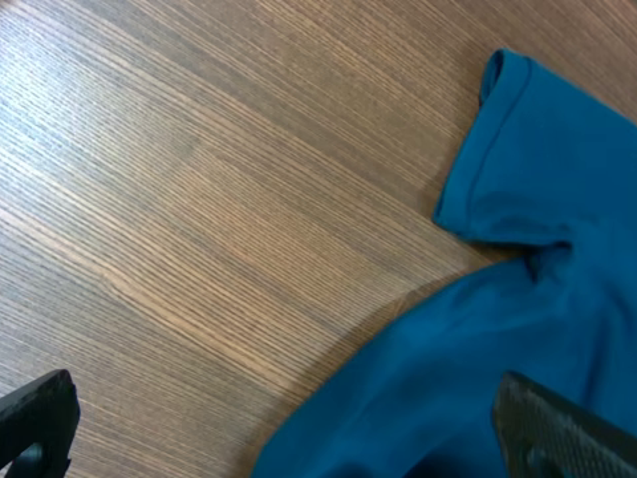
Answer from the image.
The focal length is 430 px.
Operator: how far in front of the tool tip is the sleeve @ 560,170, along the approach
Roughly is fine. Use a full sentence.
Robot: The remaining forward travel before the fingers are even with the sleeve @ 560,170 is 22 centimeters.
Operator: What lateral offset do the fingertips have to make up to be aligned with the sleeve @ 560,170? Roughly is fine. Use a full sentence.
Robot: Lining my fingers up with the sleeve @ 560,170 takes a sideways move of 19 centimeters right.
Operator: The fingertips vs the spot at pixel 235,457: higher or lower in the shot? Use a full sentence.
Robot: The fingertips are higher in the shot.
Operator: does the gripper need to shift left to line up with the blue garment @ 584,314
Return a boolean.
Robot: false
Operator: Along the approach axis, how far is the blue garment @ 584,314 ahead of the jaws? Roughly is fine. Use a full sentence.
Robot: The forward offset of the blue garment @ 584,314 from the gripper's fingertips along the approach axis is 19 centimeters.
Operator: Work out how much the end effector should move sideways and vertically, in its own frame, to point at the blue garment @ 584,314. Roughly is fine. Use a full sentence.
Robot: To center the blue garment @ 584,314 on the tool axis, the gripper moves 22 centimeters right and 12 centimeters down.
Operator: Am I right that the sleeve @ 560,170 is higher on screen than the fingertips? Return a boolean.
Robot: True.
